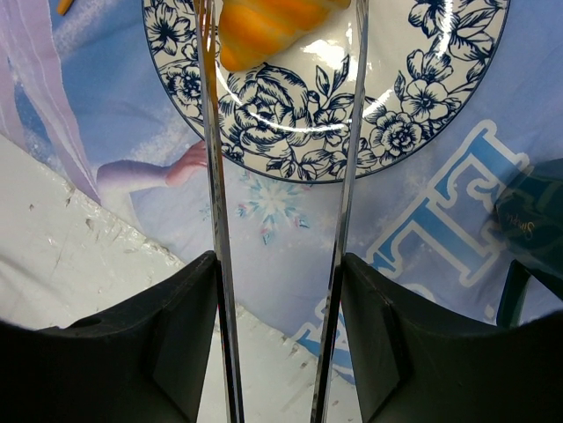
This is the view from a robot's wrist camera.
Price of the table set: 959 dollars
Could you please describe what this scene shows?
A floral-patterned plate holding a ridged, orange-yellow item that looks like a croissant sits on a blue printed surface with a snowflake and a cartoon-style arm. Two black gripper fingers with thin, shiny metal strips reach in from the bottom. Part of a dark green object is visible on the right, and a wrinkled white surface shows at the lower left.
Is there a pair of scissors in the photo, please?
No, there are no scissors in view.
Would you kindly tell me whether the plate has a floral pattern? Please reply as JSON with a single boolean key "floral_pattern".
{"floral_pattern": true}
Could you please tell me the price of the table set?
959 dollars
What is the remaining forward travel for the fingers to reach the glossy plate seen at 388,132? [centimetres]
About 10.5 centimetres
How far would the fingers have to move in a straight line to touch the bread seen at 273,26? [centimetres]
About 12.9 centimetres
